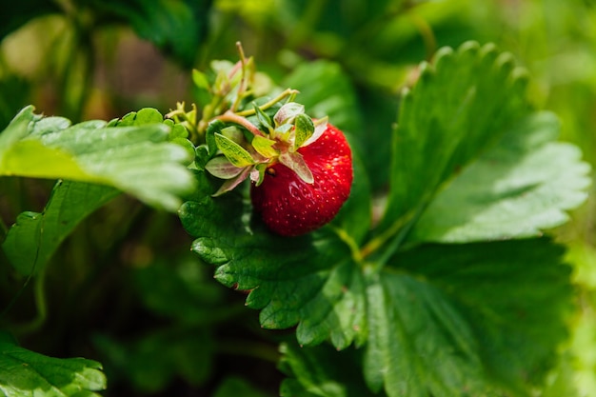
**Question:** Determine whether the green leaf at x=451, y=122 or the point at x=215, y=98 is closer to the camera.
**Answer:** The point at x=215, y=98.

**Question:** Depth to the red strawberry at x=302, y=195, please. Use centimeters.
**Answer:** 23.3 cm.

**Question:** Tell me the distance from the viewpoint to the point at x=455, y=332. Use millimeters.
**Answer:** 273 mm.

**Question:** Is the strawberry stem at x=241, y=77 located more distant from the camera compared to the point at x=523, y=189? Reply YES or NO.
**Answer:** NO.

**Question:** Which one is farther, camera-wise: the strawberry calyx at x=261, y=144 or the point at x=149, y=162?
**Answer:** The strawberry calyx at x=261, y=144.

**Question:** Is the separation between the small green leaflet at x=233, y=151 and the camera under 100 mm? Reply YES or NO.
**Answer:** NO.

